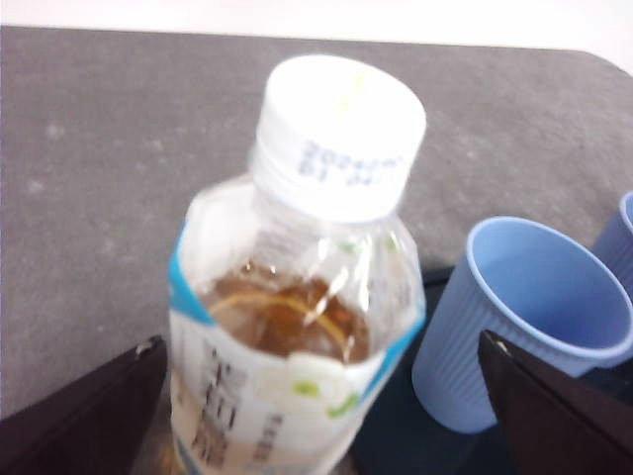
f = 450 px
Of the two, the surface at column 538, row 454 and the white cap located at column 341, row 134, which is closest to the camera?
the white cap located at column 341, row 134
Of the two, the bottle located at column 298, row 327 and the surface at column 483, row 167, which is closest to the camera?
the bottle located at column 298, row 327
Of the two, the surface at column 86, row 263 and the surface at column 581, row 154, which is closest to the camera?
the surface at column 86, row 263
Of the two, the surface at column 234, row 410 and the surface at column 156, row 171, which is closest to the camera?
the surface at column 234, row 410
From the camera, how far is the surface at column 549, row 281? Roughly is fine.
approximately 252 mm
Give the 3D distance separating the white cap located at column 341, row 134 and the bottle located at column 298, row 327. Roughly is fine.
approximately 40 mm
